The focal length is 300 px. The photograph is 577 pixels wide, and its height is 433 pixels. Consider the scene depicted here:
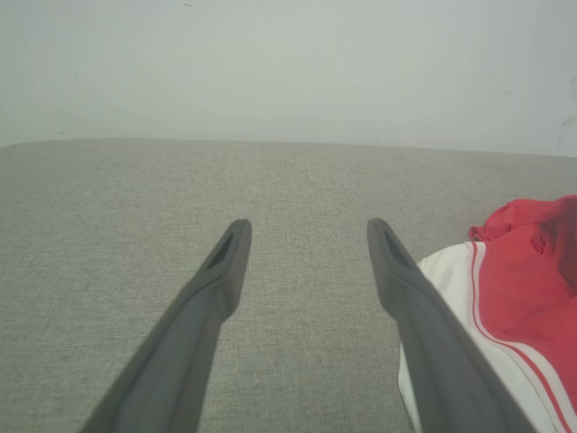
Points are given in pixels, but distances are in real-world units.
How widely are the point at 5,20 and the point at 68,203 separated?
0.42 metres

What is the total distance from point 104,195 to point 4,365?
6.70 inches

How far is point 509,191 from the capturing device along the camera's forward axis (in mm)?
349

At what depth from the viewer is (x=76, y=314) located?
0.21m

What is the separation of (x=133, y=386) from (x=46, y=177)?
1.236ft

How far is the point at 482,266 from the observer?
0.681ft

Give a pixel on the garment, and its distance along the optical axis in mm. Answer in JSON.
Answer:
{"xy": [567, 312], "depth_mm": 173}

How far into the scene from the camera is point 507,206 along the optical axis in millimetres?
275

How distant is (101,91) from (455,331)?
0.66 meters

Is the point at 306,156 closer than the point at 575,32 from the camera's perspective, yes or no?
Yes

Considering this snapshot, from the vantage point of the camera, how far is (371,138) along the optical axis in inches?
24.60

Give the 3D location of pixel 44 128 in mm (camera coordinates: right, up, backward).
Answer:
(-466, 168, -586)

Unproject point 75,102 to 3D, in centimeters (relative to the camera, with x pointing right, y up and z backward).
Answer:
(-39.0, 20.9, -55.9)

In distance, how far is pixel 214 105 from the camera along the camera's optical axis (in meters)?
0.57

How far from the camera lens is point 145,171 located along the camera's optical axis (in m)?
0.35

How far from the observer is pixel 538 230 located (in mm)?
230

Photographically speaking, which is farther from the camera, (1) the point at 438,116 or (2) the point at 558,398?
(1) the point at 438,116

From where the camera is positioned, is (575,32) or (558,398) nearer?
(558,398)
